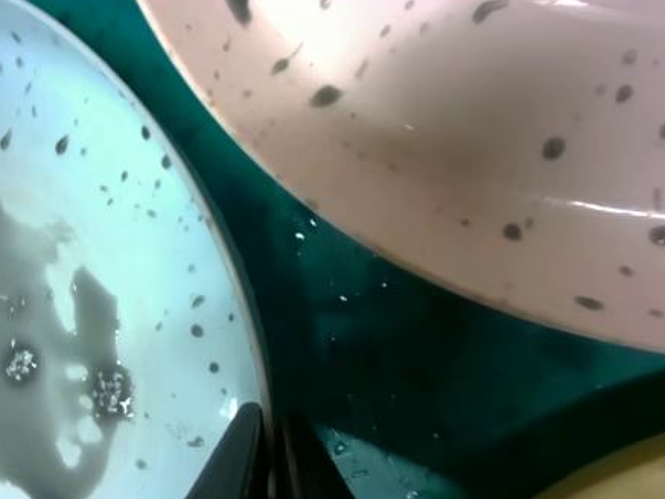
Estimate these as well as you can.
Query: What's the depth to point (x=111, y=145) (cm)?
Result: ~10.4 cm.
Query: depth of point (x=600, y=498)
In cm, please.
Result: ~8.9 cm.
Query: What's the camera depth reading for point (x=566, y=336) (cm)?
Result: ~9.1 cm.
